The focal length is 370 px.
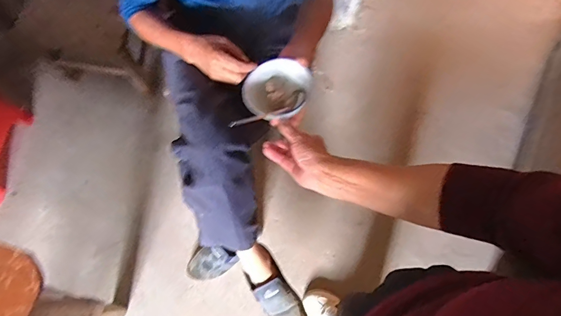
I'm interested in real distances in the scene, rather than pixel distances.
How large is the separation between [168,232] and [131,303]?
24.0 centimetres

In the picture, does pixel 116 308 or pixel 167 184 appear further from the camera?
pixel 167 184

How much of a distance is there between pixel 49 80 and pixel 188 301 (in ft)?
3.099

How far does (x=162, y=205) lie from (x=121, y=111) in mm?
407

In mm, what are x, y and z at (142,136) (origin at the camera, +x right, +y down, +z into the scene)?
(-507, -80, 1362)

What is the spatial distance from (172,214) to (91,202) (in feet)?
0.921

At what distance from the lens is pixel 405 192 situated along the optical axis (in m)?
0.427

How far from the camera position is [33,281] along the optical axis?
59.0 centimetres

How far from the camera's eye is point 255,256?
2.978ft

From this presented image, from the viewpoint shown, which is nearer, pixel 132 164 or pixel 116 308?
pixel 116 308

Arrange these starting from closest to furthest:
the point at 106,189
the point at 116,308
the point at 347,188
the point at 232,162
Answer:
the point at 347,188 < the point at 232,162 < the point at 116,308 < the point at 106,189

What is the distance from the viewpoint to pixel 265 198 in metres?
1.227

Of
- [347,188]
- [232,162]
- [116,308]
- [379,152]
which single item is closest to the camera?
[347,188]

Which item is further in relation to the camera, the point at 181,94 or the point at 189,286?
the point at 189,286

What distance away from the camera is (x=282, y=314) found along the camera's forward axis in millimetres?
921

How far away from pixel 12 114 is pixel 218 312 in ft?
3.326

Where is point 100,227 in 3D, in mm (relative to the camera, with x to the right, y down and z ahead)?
(-594, 229, 1218)

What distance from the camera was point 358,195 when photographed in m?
0.460

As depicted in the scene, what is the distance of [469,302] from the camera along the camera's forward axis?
9.77 inches

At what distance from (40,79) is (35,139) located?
0.219 meters

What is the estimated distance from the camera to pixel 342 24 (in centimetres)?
137.8

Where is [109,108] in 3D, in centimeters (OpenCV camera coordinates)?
(-64.4, -18.7, 138.8)

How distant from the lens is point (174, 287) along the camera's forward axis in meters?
1.188
